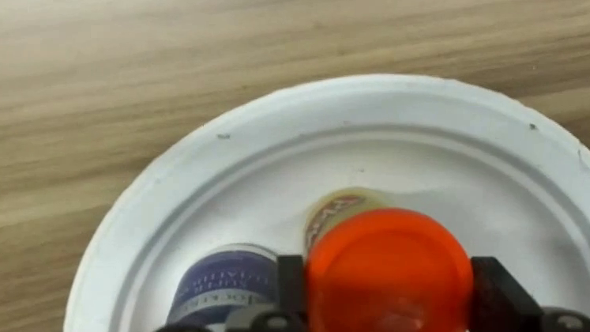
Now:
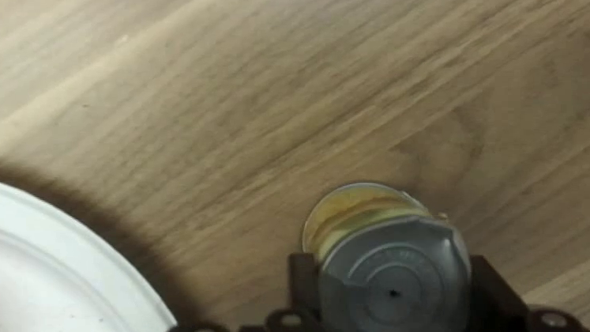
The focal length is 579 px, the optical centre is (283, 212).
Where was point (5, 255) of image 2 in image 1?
[516, 219]
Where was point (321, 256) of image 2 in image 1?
moved
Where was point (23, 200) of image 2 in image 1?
out of view
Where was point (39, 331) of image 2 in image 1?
hidden
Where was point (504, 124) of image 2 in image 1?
out of view
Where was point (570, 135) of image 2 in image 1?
out of view
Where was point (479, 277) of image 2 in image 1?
on the gripper
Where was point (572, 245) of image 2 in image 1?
out of view
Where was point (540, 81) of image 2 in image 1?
out of view
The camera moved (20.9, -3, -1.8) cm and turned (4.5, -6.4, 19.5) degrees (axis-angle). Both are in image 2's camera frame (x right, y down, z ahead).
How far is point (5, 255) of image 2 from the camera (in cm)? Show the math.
Match in image 1: (516, 219)
Lens distortion: small
Without the rotation = (516, 219) rotated by (-4.5, 6.4, -19.5) degrees = (589, 172)
Shift in x = 589 − 5 = 584 px
Pixels from centre = 589 − 283 = 306 px
Depth = (focal length × move right − pixels from centre × move ahead) / shift = (579 × 20.9 − 306 × (-1.8)) / 584 = (12101.1 − (-550.8)) / 584 = 12651.9 / 584 = 21.7 cm
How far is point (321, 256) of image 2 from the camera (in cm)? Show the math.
Match in image 1: it moved, so can't triangulate
Depth ≈ 16.4 cm
